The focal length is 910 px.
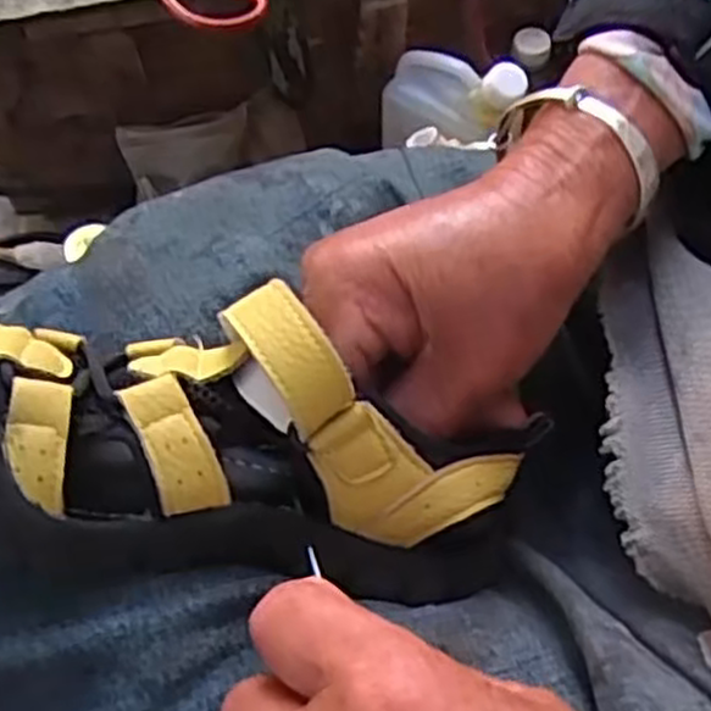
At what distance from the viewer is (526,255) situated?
0.258m

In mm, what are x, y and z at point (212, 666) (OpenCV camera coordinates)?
(-39, 86, 248)

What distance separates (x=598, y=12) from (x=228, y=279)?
5.90 inches

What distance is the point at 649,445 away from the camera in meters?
0.268

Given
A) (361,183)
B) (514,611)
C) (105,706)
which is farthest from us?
(361,183)

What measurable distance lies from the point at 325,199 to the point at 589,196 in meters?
0.111

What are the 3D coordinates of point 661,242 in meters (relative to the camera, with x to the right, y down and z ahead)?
(0.100, -0.037, 0.301)

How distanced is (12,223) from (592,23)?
2.113 feet

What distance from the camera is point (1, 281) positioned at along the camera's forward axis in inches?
30.86

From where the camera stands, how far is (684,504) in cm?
25.7

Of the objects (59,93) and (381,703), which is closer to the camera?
(381,703)

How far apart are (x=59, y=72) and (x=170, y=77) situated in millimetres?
82

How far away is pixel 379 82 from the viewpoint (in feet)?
2.466

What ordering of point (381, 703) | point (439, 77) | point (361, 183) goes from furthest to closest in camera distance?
point (439, 77)
point (361, 183)
point (381, 703)

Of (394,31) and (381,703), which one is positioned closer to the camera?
(381,703)

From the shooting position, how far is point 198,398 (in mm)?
255

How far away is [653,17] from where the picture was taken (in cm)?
27.9

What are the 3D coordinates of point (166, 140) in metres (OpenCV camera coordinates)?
(-0.147, -0.166, 0.714)

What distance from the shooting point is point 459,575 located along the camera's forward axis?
28.7 centimetres

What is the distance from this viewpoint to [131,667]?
0.789ft

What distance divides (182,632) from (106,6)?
0.525 meters

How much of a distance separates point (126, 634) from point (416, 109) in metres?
0.544

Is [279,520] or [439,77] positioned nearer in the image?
[279,520]
